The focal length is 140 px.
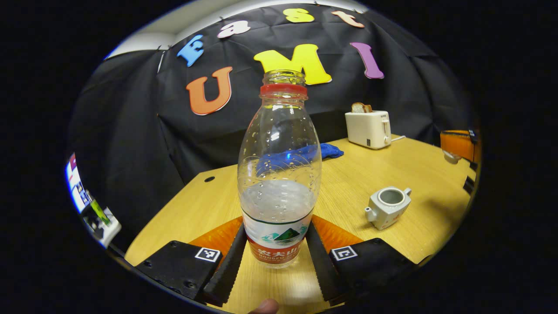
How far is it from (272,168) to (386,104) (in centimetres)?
86.5

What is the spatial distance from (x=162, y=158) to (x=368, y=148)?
3.396ft

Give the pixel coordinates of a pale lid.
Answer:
(451,157)

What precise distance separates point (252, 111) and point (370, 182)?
545mm

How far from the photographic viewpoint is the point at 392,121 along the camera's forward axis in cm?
57.6

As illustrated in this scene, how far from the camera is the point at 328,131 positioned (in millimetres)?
615

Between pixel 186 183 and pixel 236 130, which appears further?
pixel 186 183

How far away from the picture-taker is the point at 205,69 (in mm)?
502

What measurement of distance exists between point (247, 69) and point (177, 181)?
79.4 centimetres

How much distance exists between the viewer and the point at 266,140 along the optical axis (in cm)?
8.4

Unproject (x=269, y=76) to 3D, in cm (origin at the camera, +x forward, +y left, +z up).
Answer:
(8.3, 0.6, 6.9)

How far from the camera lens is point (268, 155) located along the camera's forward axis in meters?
0.084

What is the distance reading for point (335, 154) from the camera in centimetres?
47.5

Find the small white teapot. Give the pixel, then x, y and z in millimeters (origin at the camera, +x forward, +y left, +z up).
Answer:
(388, 209), at (133, -147, -74)

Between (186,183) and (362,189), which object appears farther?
(186,183)

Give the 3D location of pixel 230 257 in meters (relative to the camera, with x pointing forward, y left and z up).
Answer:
(0.069, 0.033, -0.075)

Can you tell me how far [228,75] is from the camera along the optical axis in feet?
1.692

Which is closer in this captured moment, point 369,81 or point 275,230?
point 275,230

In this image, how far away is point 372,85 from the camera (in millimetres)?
526
